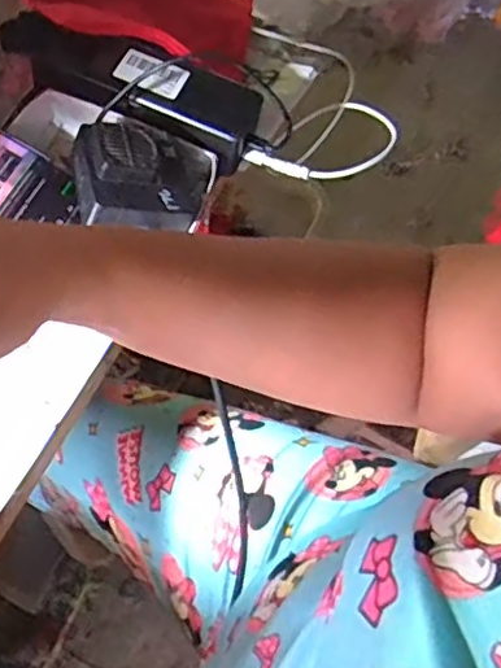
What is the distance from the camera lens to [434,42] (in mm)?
1759

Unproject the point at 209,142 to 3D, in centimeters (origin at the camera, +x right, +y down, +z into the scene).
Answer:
(-3.0, -14.0, 50.9)

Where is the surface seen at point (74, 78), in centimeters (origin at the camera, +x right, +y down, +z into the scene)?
(-13.0, -18.8, 50.4)

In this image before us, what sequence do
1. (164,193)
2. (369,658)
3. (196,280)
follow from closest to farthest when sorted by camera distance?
(369,658) → (196,280) → (164,193)

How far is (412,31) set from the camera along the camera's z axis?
1.751 meters

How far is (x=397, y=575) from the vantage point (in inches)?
10.68

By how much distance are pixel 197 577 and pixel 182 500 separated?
0.054 meters

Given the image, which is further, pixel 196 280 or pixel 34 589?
pixel 34 589

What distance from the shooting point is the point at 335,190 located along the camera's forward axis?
47.03 inches

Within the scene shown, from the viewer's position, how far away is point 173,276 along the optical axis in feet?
0.999

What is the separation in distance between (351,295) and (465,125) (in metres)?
1.635

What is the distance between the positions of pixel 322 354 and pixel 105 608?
873mm

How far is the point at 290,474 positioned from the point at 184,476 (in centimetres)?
8.1

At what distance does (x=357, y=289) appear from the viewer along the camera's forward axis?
0.343m

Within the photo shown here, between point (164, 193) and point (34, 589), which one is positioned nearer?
point (164, 193)

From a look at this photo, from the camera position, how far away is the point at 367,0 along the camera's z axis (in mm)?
1701

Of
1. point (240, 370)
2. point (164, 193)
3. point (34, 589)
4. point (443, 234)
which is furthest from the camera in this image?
point (443, 234)

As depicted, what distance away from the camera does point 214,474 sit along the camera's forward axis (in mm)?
556

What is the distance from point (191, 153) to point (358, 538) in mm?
314

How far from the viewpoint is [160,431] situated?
589 millimetres

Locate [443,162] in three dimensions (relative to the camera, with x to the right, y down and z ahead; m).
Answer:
(0.397, -0.361, 1.515)

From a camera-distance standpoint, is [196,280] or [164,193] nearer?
[196,280]
